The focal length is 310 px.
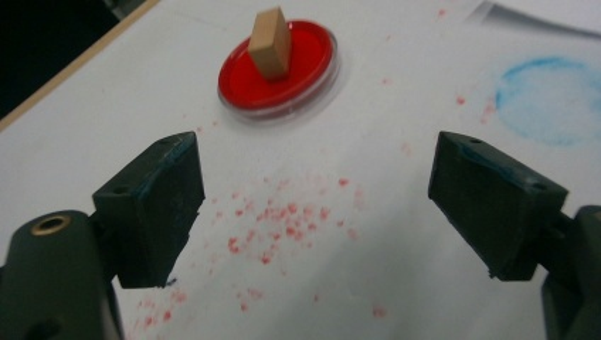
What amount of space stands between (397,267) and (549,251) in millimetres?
56

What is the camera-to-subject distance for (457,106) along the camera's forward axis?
5.76 inches

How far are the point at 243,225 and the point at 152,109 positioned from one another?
14.3 centimetres

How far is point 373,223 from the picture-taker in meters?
0.13

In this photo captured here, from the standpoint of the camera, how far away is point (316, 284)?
0.12m

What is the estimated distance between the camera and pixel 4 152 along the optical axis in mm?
289

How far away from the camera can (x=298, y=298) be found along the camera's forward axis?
125 mm

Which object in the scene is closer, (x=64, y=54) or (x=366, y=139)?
(x=366, y=139)

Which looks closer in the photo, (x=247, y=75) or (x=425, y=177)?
(x=425, y=177)

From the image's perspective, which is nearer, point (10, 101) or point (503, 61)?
point (503, 61)

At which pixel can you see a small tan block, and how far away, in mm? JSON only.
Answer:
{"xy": [268, 50], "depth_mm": 162}

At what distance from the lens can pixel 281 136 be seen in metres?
0.17

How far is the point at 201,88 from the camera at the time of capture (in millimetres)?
230

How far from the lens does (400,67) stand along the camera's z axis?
0.564ft

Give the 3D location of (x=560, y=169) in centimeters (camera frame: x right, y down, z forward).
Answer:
(9.9, 0.0, 11.6)

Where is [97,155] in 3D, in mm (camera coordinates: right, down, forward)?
(-155, -12, 232)

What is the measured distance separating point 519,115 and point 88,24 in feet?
5.62

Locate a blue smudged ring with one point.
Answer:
(553, 99)

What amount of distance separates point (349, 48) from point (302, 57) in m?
0.03

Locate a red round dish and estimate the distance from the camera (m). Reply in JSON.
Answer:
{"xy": [305, 63], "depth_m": 0.180}
